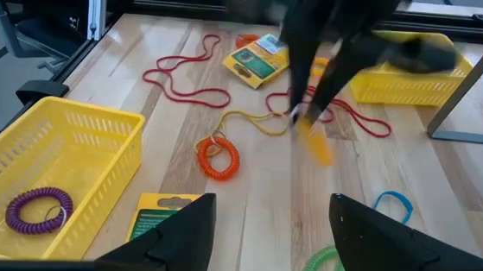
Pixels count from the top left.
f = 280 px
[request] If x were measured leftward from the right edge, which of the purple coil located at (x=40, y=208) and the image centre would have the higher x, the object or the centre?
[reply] The object.
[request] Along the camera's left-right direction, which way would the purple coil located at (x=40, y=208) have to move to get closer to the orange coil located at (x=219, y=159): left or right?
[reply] Right.
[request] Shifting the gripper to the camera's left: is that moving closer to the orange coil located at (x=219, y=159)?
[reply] Yes.
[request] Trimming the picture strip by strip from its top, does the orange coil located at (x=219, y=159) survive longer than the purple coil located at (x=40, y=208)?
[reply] No.
